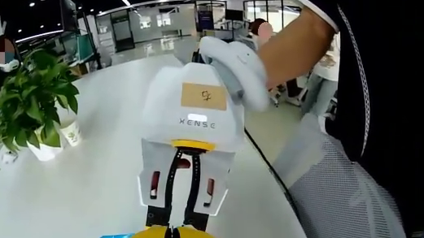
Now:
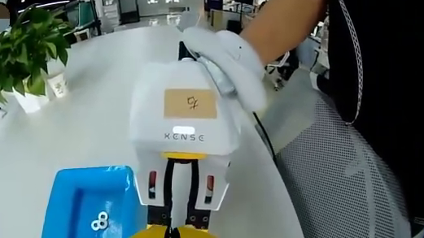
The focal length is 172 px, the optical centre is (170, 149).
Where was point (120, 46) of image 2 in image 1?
[124, 83]
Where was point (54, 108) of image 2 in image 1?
[69, 156]
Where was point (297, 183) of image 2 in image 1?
[307, 215]
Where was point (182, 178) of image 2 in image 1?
[212, 228]
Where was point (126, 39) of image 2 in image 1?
[128, 74]
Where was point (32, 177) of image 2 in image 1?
[65, 234]
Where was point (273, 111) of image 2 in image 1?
[283, 156]
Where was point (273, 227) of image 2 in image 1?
out of view
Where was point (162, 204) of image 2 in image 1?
moved
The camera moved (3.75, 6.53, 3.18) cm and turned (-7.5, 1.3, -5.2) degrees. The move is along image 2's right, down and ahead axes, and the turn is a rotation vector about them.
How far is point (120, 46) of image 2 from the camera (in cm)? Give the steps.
In image 1: (124, 83)
Lens distortion: too large to triangulate
Estimated depth ≈ 81.3 cm
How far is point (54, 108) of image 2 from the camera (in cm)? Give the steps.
In image 1: (69, 156)
Lens distortion: too large to triangulate
Estimated depth ≈ 43.0 cm
